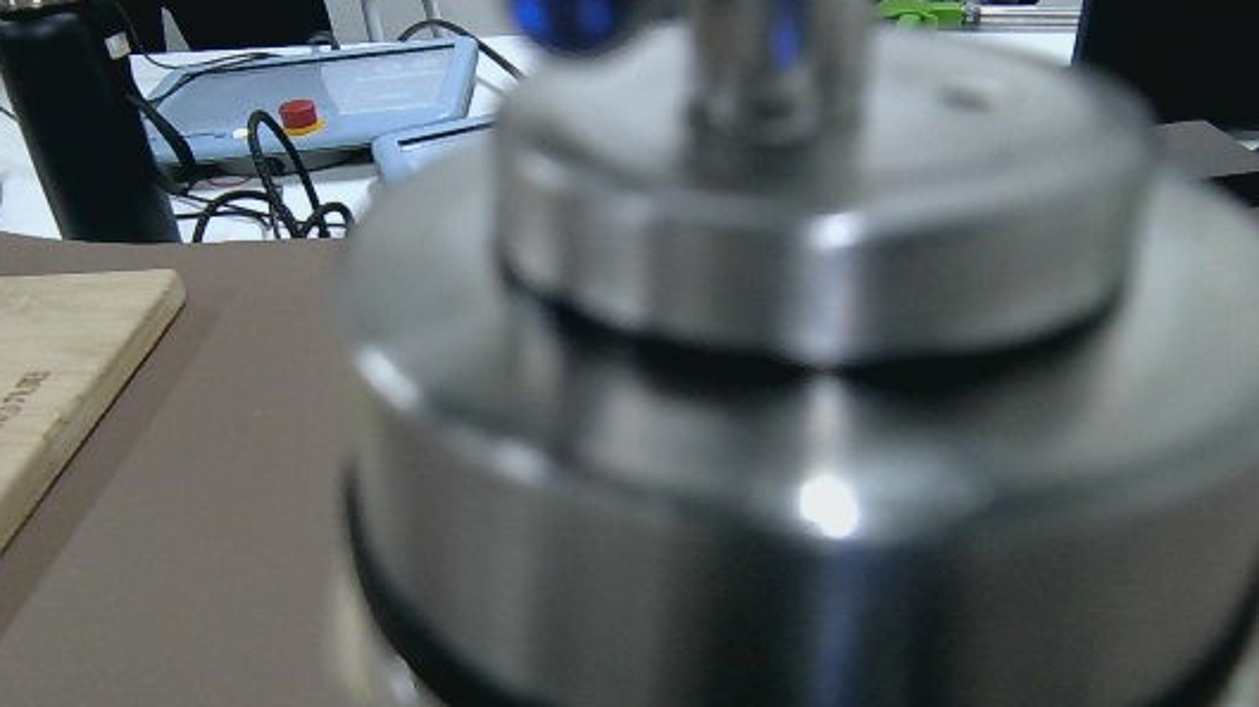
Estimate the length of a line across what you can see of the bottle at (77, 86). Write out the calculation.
Real span ≈ 6.8 cm
Edges: (13, 103), (128, 74)
Apparent span = √((128 - 13)² + (103 - 74)²) = 119 px
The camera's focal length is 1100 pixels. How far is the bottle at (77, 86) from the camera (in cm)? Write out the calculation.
Depth = focal length × real span / apparent span = 1100 × 6.8 / 119 = 62.9 cm
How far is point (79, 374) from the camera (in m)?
0.421
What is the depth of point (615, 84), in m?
0.330
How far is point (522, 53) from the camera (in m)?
1.062
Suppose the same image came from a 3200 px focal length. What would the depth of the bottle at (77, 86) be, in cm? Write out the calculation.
Depth = focal length × real span / apparent span = 3200 × 6.8 / 119 = 182.9 cm
